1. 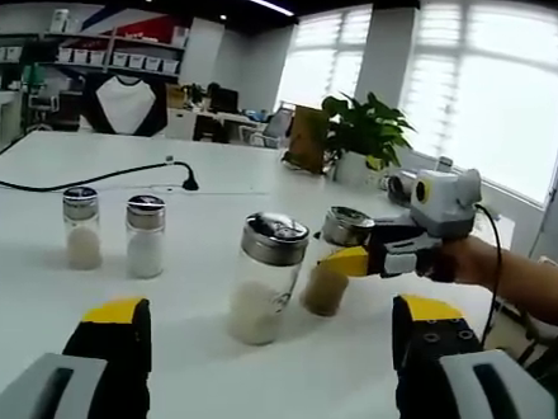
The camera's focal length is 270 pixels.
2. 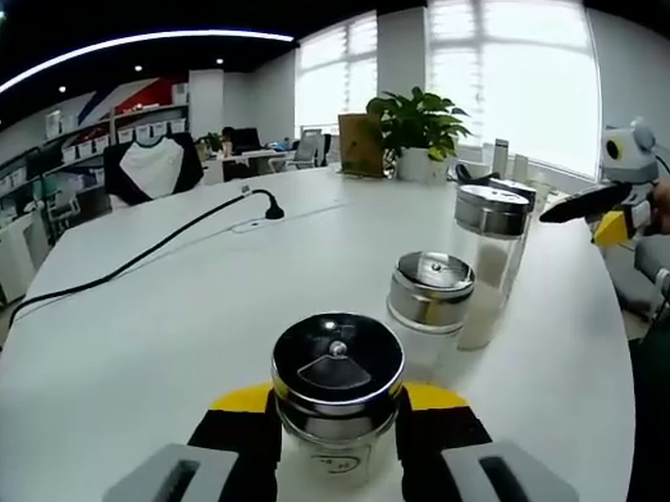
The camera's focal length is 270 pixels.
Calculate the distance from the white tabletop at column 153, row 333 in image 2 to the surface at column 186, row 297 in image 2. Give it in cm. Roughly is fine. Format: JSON {"estimate_cm": 6}
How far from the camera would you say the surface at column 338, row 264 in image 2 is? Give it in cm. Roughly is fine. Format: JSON {"estimate_cm": 33}
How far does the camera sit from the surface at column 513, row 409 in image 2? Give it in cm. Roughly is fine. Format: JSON {"estimate_cm": 13}
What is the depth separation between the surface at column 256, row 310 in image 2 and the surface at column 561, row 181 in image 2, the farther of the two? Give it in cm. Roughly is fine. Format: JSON {"estimate_cm": 132}
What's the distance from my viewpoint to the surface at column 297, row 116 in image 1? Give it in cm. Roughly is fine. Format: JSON {"estimate_cm": 108}
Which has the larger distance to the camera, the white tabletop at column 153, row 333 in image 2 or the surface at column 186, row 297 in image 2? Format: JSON {"estimate": "surface at column 186, row 297 in image 2"}
